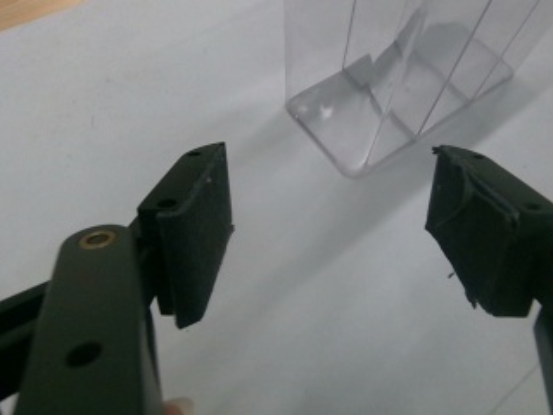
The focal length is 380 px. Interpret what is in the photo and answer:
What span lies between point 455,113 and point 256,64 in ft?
0.367

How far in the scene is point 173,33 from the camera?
0.223 m

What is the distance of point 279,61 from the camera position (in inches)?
8.38

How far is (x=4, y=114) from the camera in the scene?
0.198m

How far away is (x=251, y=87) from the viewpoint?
0.204 m

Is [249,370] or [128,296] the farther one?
[249,370]

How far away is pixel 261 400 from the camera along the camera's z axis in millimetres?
138

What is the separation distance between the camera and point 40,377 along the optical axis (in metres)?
0.052

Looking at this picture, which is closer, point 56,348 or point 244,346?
point 56,348

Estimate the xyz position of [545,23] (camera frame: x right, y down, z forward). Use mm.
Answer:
(135, -93, 177)

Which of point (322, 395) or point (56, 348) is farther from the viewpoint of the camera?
point (322, 395)

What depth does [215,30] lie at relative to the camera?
0.733 feet

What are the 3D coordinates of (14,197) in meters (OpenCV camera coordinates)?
(-0.117, -0.004, 0.177)

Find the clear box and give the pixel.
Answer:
[406, 73]

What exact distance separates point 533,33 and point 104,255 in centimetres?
21.4

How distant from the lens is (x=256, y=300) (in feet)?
0.506

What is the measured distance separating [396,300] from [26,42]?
240 mm
